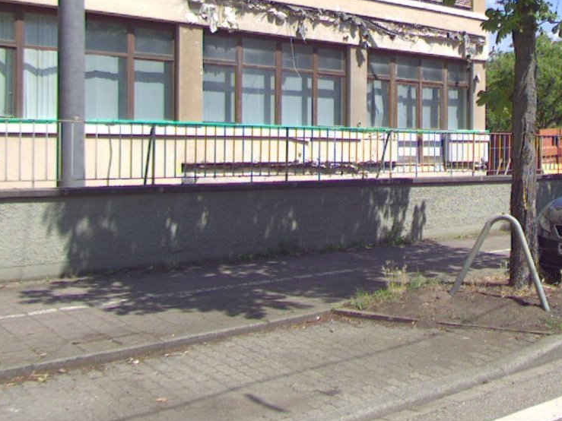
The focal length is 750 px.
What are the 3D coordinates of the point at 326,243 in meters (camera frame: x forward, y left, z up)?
(10.79, -0.66, -0.44)

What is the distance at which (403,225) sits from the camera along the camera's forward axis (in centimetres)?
1165

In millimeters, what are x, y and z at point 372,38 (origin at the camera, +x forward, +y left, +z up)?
(23082, -2865, 5172)

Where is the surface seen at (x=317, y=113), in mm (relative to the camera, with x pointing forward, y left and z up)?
(22777, -1138, 2828)

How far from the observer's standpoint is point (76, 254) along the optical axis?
8.71m

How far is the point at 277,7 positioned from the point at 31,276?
14172mm

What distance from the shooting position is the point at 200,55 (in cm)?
1969

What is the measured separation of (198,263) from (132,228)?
96 cm

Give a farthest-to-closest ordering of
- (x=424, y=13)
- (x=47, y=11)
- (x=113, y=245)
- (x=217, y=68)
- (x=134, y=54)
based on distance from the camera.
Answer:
(x=424, y=13), (x=217, y=68), (x=134, y=54), (x=47, y=11), (x=113, y=245)

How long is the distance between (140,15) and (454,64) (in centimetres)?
1215

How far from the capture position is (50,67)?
59.0 feet

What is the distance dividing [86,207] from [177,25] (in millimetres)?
11563

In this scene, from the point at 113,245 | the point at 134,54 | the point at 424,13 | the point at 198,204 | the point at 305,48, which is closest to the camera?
the point at 113,245

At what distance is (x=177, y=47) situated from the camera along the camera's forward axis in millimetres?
19370

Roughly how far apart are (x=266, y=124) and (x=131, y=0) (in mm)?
4898

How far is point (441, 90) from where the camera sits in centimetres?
2547

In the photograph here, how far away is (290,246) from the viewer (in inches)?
407

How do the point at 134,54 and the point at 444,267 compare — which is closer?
the point at 444,267

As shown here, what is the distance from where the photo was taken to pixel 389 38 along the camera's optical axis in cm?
2349

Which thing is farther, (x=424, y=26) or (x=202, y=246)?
(x=424, y=26)

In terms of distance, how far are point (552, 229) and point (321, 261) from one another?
293 cm

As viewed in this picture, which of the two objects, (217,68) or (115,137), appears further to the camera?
(217,68)

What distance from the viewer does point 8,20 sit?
57.0ft
